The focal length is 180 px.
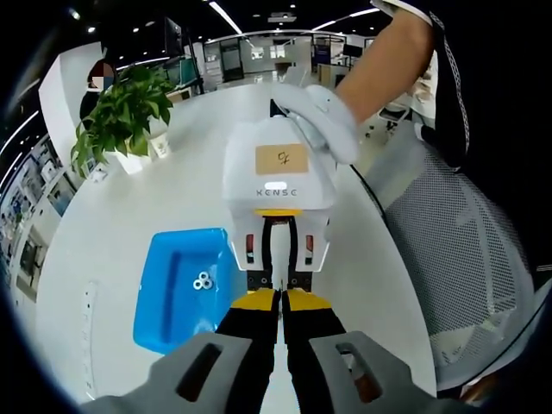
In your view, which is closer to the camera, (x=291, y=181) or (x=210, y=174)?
(x=291, y=181)

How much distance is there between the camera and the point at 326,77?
3.945 meters

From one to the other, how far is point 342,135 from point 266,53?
18.546 ft

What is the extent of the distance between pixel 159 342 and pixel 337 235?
306 mm

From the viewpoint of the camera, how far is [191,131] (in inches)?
24.57

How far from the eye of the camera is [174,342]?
0.161 meters

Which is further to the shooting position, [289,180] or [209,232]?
[209,232]

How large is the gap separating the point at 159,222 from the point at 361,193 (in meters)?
0.408

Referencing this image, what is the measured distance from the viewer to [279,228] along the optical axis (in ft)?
0.946

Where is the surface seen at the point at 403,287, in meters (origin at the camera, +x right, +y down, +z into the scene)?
(0.177, 0.113, 0.198)

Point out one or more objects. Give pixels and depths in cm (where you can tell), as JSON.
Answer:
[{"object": "mesh chair", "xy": [466, 250]}, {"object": "container", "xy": [165, 294], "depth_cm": 20.6}]

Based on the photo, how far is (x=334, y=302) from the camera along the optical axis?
0.202 meters

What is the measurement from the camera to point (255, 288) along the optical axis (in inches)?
6.22

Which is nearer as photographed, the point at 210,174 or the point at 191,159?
the point at 210,174

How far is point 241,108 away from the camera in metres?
0.766

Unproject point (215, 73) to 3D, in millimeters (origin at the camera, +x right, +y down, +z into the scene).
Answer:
(-1863, -3922, 4005)

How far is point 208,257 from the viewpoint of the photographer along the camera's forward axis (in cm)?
25.4

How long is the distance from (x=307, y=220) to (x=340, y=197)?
19.5cm
